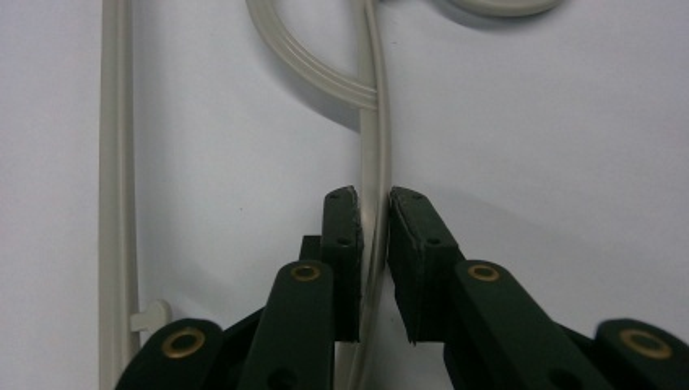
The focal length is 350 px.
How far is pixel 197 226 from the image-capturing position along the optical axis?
116 mm

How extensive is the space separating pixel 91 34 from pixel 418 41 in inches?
5.32

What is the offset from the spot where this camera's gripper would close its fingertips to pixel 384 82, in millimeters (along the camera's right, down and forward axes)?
(4, -46, 3)

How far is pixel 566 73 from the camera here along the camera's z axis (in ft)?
0.415

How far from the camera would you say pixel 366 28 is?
13.4 cm

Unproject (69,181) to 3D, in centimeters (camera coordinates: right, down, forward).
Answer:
(-10.0, -0.5, 12.7)

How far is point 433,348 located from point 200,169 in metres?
0.083

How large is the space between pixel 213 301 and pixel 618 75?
158mm

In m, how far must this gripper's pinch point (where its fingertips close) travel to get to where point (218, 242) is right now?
0.050

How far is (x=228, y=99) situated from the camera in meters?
0.117

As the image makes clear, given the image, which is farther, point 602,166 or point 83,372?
point 602,166

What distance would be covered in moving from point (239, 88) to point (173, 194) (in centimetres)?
4.2

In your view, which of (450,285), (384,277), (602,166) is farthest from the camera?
(602,166)

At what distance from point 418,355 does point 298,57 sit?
9.5cm

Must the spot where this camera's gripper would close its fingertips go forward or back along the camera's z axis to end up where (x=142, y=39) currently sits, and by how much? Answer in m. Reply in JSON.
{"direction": "forward", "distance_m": 0.022}

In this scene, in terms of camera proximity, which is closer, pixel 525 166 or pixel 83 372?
pixel 83 372

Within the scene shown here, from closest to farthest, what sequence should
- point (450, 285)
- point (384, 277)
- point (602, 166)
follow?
point (450, 285), point (384, 277), point (602, 166)

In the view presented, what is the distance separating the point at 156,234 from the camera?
10.1cm

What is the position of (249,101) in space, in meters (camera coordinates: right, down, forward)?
(-0.031, -0.031, 0.116)

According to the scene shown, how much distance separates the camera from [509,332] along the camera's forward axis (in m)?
0.054

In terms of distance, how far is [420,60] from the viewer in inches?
5.22

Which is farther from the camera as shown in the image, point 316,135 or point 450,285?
point 316,135

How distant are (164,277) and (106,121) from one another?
57mm

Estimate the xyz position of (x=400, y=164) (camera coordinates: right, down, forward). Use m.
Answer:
(0.018, -0.010, 0.108)

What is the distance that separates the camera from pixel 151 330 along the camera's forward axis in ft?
0.295

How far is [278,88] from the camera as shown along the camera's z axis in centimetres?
11.7

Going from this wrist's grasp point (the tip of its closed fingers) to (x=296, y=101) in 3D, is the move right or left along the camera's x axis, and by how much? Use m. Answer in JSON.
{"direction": "left", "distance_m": 0.024}
